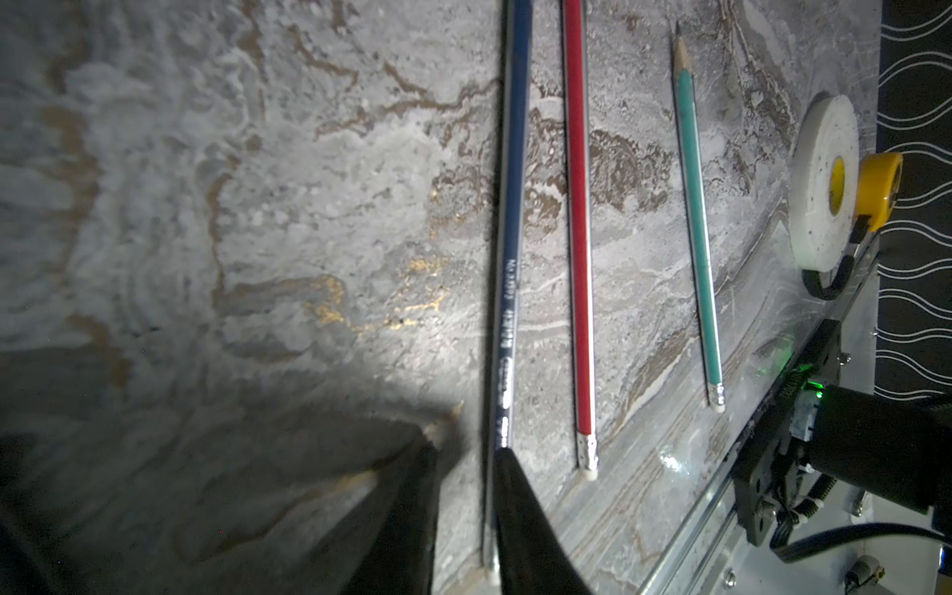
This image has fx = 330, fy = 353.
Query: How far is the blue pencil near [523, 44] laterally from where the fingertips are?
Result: Right by 1.6 cm
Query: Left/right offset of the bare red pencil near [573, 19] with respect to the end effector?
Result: Right by 3.3 cm
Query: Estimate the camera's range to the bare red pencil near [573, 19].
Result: ~10.6 cm
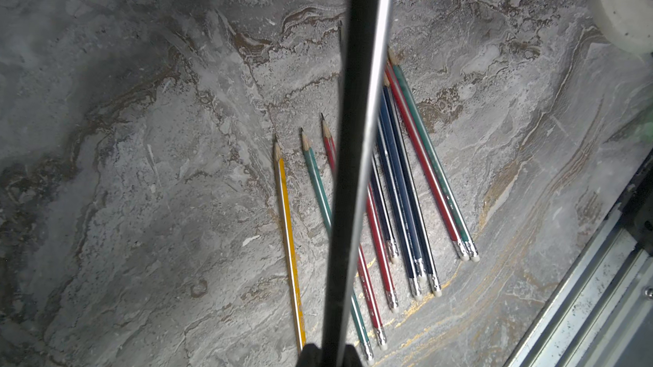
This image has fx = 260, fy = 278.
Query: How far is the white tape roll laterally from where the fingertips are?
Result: Right by 26.8 cm
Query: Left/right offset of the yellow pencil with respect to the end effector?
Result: Left by 3.8 cm
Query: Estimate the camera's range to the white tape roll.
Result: ~23.3 cm
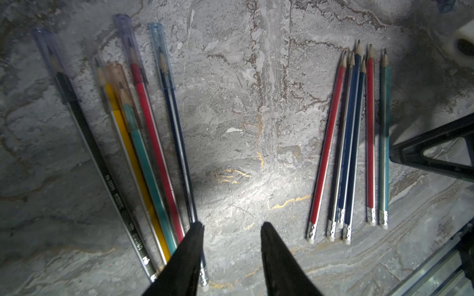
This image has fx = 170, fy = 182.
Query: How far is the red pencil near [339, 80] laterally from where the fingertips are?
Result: Right by 10.8 cm
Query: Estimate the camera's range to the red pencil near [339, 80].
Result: ~16.7 cm
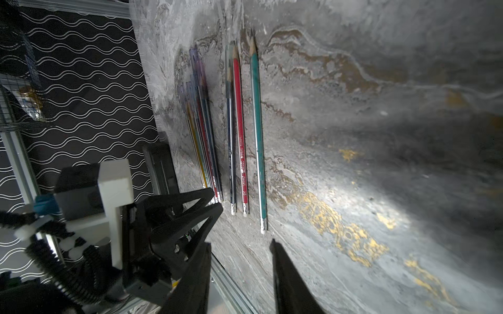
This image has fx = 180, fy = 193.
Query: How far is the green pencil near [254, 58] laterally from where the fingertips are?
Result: Right by 0.8 cm
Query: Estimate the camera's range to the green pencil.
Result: ~14.9 cm
